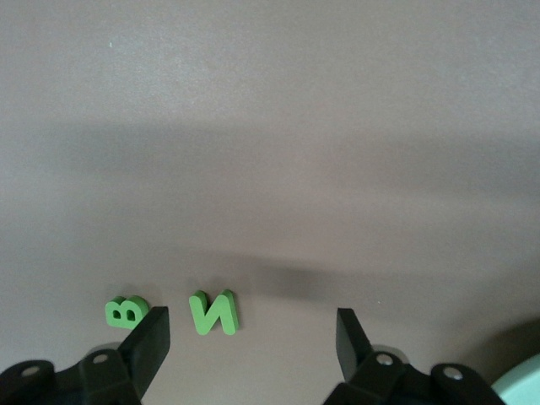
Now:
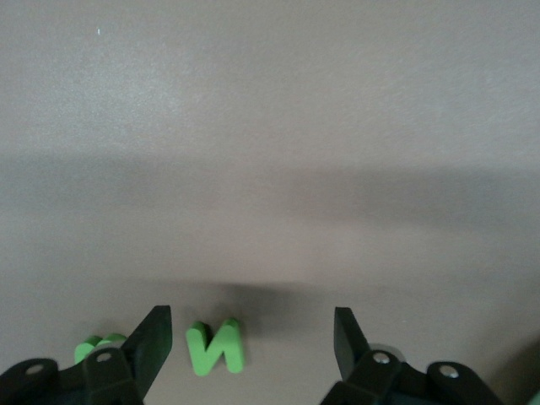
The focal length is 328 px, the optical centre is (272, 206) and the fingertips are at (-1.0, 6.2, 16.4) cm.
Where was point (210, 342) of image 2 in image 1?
[209, 308]
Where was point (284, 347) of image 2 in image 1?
[272, 315]
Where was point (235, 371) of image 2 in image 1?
[230, 333]
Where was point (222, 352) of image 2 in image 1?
[219, 317]
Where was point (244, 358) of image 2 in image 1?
[237, 323]
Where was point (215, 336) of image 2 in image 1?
[213, 303]
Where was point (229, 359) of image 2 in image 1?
[224, 323]
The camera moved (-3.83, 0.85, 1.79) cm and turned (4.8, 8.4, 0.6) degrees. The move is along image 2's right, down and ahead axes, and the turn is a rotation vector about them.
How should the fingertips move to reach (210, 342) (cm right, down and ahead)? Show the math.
Same point in image 1: (209, 308)
Lens distortion: small
Corrected for the turn = (209, 308) rotated by (-4.8, -8.4, -0.6) degrees = (156, 345)
Disparity in x = 156 - 210 = -54 px
Pixels from centre = 156 - 272 = -116 px
Depth = (focal length · move right - pixels from centre · move ahead) / disparity = (328 · (-3.83) - (-116) · 1.79) / (-54) = (-1256.24 - (-207.64)) / (-54) = -1048.6 / (-54) = 19.4 cm
Right of the camera = (x - centre x) · depth / focal length = (210 - 272) · 19.4 / 328 = -3.7 cm
Down from the camera = (y - centre y) · depth / focal length = (342 - 206) · 19.4 / 328 = 8.0 cm
From the fingertips = (right, down, depth) - fingertips = (-3.7, 8.0, 19.4) - (-1.0, 6.2, 16.4) = (-2.7, 1.8, 3.0) cm
Would closing now pinch that exact spot? no
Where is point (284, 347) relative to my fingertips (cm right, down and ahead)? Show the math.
Same point in image 1: (272, 315)
Lens distortion: small
Corrected for the turn = (272, 315) rotated by (-4.8, -8.4, -0.6) degrees = (224, 348)
Disparity in x = 224 - 284 = -60 px
Pixels from centre = 224 - 272 = -48 px
Depth = (focal length · move right - pixels from centre · move ahead) / disparity = (328 · (-3.83) - (-48) · 1.79) / (-60) = (-1256.24 - (-85.92)) / (-60) = -1170.32 / (-60) = 19.5 cm
Right of the camera = (x - centre x) · depth / focal length = (284 - 272) · 19.5 / 328 = 0.7 cm
Down from the camera = (y - centre y) · depth / focal length = (347 - 206) · 19.5 / 328 = 8.4 cm
From the fingertips = (right, down, depth) - fingertips = (0.7, 8.4, 19.5) - (-1.0, 6.2, 16.4) = (1.7, 2.2, 3.1) cm
Would closing now pinch that exact spot? no
